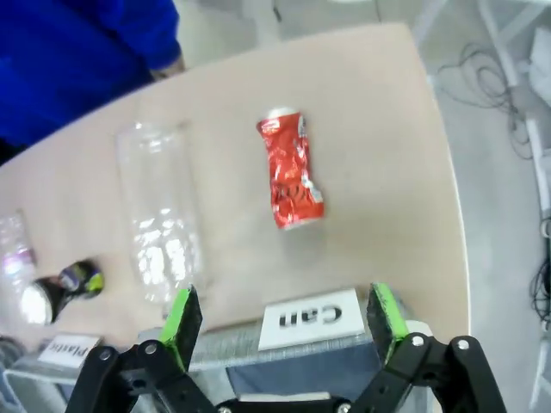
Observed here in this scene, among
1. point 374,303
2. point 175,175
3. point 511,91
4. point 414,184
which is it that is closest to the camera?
point 374,303

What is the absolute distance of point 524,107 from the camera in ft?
3.255

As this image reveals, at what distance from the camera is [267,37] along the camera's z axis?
1.137 meters

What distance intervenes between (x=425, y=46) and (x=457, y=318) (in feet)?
3.732

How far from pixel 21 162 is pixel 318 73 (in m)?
0.523

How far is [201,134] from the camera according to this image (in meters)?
0.374

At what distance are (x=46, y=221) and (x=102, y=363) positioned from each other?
0.470 meters

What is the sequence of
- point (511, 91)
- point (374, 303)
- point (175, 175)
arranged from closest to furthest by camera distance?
point (374, 303) < point (175, 175) < point (511, 91)

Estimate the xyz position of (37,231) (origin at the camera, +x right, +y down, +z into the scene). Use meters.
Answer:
(-0.406, 0.032, 0.423)

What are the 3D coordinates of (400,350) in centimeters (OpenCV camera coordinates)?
(3.9, 4.3, 8.5)

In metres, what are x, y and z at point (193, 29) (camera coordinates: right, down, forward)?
(-0.363, -0.805, 1.180)

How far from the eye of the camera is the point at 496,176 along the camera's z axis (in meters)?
1.030

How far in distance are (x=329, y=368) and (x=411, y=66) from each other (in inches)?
15.32

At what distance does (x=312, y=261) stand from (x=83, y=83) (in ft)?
1.465

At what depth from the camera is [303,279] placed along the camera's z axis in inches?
14.30

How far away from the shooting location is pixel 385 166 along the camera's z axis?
13.60 inches

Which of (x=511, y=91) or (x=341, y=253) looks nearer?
(x=341, y=253)

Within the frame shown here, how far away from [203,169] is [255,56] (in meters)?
0.158

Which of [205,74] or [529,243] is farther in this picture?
[529,243]

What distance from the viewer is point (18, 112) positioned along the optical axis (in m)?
0.359

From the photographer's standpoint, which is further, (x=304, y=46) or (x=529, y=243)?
(x=529, y=243)

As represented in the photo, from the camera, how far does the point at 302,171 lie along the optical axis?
1.069 feet

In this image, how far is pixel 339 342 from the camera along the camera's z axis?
0.274 metres
